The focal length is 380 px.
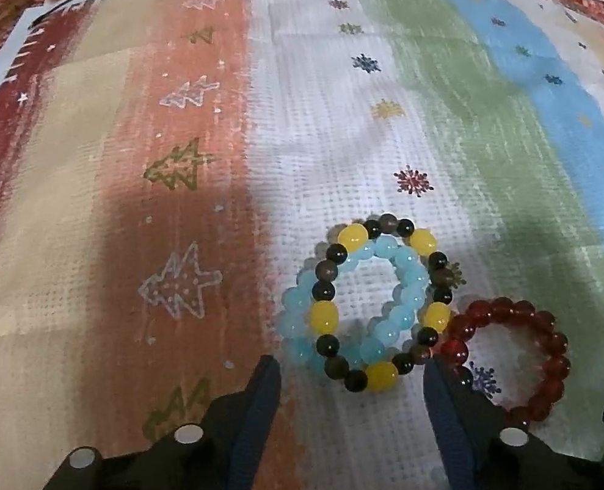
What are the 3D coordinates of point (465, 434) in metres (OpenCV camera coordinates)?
(0.036, 0.043, 0.071)

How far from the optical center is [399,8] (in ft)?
1.038

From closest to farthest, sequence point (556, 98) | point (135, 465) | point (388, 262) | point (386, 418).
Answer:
point (135, 465) < point (386, 418) < point (388, 262) < point (556, 98)

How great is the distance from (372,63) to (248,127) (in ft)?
0.382

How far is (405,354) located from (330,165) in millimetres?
111

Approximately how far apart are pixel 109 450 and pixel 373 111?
9.56 inches

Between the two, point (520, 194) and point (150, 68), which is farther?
point (150, 68)

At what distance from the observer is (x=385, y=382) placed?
14.8 cm

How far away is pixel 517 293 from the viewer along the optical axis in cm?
17.6

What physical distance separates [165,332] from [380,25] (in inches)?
11.88

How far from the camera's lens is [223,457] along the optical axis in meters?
0.071

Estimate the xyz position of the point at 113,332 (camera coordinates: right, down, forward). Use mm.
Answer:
(-90, 39, 158)

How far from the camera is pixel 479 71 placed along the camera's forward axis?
27.2 centimetres

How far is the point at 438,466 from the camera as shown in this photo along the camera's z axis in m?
0.133

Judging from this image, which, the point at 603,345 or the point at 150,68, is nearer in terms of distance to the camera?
the point at 603,345

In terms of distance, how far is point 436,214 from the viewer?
19.7cm

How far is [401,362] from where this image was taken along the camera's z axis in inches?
6.03
